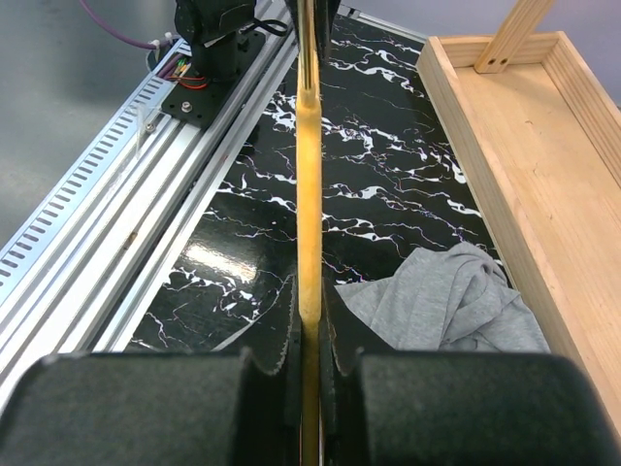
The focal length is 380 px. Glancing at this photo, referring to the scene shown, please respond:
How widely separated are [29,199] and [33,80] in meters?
0.190

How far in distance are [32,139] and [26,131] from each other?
0.60 inches

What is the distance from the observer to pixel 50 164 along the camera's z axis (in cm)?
45.4

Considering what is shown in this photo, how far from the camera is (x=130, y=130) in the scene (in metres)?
0.487

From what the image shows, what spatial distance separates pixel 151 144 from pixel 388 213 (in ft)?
1.028

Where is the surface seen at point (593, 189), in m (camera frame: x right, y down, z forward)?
(0.389, -0.066, 0.523)

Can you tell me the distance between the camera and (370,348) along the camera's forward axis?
0.080 m

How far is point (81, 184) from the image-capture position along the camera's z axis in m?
0.447

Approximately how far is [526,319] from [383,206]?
0.204 m

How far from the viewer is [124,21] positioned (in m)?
0.571

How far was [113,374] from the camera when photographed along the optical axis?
33 millimetres

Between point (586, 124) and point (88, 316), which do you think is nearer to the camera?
point (88, 316)

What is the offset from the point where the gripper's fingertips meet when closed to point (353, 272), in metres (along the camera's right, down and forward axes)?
(0.047, 0.021, 0.289)

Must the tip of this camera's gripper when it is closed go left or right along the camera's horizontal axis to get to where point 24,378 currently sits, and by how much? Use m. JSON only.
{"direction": "left", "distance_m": 0.023}

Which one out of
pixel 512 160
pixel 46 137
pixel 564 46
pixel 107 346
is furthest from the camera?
pixel 564 46

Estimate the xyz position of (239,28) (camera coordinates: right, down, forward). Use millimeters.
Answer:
(-90, -250, 453)

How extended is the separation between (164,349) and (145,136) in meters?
0.273

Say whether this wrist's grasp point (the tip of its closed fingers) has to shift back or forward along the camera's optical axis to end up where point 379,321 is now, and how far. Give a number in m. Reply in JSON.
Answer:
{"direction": "forward", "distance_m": 0.235}

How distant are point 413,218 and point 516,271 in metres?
0.134

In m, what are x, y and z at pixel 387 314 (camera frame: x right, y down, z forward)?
(0.075, 0.078, 0.388)

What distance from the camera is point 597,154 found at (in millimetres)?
553

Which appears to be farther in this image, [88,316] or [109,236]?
[109,236]

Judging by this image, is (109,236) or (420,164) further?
(420,164)

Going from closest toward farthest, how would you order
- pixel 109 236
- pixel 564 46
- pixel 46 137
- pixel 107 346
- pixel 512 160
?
pixel 107 346
pixel 109 236
pixel 46 137
pixel 512 160
pixel 564 46

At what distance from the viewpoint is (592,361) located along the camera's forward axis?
1.209 ft

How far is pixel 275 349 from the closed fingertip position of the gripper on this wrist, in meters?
0.070

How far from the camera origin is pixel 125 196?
447 millimetres
